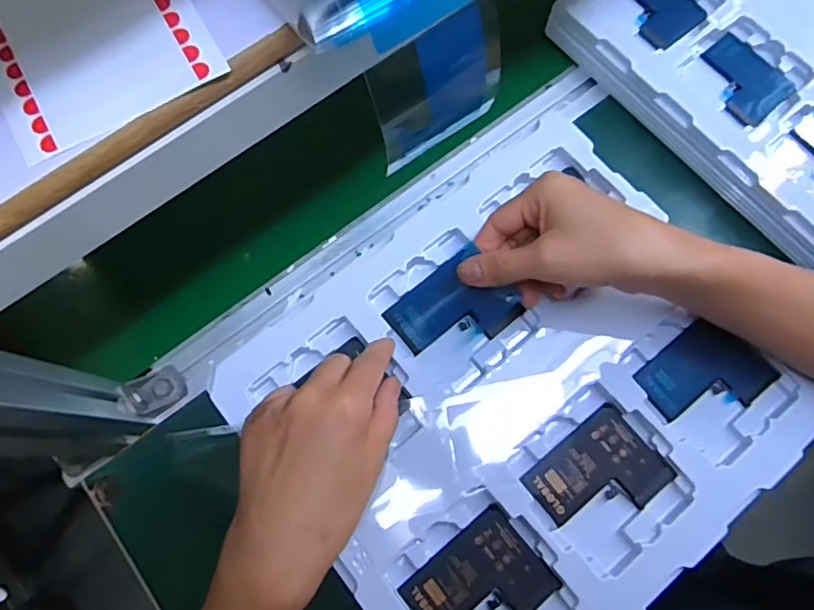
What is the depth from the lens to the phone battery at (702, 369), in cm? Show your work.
Edges: (665, 419), (750, 344)
Actual size across the view ≈ 7.6 cm
Size in the image = √((750 − 665)² + (419 − 344)²) = 113 px
Focal length ≈ 550 px
Depth = focal length × actual size ÷ size in the image = 550 × 7.6 ÷ 113 = 37.0 cm
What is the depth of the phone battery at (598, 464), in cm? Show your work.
Edges: (552, 519), (642, 439)
Actual size across the view ≈ 7.6 cm
Size in the image = √((642 − 552)² + (519 − 439)²) = 120 px
Depth = focal length × actual size ÷ size in the image = 550 × 7.6 ÷ 120 = 34.8 cm
